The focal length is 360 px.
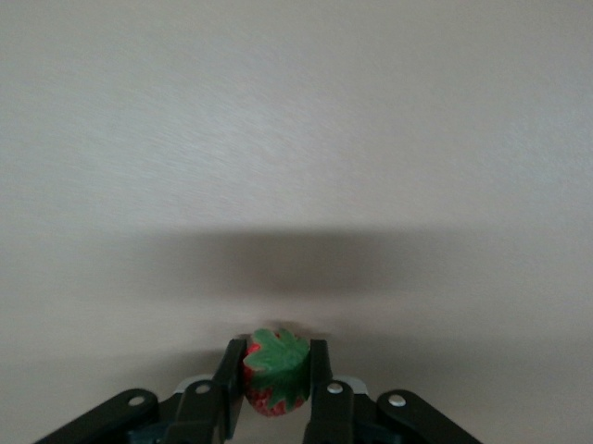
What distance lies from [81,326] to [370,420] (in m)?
0.126

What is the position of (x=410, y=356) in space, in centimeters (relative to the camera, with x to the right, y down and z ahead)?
(5.2, 6.1, 16.8)

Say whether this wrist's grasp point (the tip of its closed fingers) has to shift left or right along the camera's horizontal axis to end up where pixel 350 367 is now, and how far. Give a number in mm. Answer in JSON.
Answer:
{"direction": "right", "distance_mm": 34}

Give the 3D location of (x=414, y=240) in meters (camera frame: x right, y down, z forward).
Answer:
(0.053, 0.006, 0.165)

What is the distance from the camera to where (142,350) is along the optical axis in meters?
0.158

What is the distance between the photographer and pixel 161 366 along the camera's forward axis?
0.520ft

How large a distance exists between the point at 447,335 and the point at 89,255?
6.52 inches

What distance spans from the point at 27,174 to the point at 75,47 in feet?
0.187

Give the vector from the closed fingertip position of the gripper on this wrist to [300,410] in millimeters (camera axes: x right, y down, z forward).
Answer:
(11, 23, 1)

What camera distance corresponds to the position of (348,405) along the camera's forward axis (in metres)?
0.109

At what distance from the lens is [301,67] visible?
15.6 centimetres

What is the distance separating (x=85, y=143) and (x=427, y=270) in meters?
0.161

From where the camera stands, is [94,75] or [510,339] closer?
[94,75]

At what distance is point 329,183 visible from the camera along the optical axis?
160mm

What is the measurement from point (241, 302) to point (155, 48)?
115 millimetres

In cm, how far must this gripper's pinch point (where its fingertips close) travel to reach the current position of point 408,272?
7.3

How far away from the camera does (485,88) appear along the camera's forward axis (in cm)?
16.3

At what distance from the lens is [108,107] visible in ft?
0.496

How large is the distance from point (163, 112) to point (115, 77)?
24 millimetres

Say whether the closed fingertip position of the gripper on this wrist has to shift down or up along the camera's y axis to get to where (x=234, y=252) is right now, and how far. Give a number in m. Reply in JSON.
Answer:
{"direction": "up", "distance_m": 0.051}

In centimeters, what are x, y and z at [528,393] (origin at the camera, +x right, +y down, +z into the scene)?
(11.2, 8.2, 17.4)

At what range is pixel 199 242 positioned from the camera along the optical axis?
157 millimetres

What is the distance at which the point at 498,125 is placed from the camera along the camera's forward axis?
16.5 centimetres
